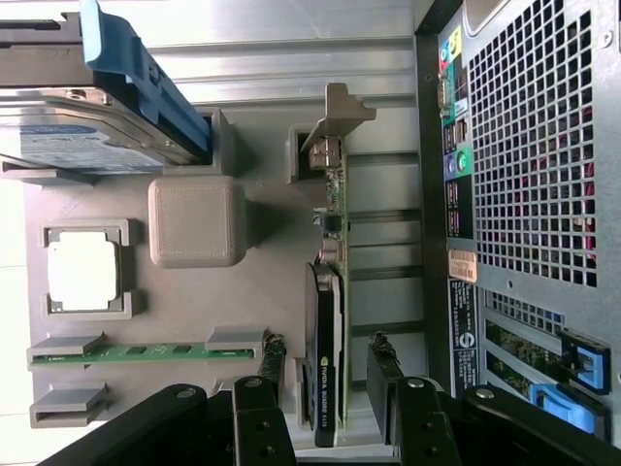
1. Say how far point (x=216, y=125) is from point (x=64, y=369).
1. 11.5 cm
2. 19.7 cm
2
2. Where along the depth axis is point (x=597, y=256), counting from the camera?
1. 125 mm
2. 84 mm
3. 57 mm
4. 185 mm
1
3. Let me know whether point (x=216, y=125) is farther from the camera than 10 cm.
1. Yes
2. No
1
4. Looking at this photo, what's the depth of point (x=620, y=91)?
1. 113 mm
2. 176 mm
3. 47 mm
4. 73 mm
1
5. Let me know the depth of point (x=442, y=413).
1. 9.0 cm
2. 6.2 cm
1
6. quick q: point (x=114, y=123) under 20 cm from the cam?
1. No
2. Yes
2
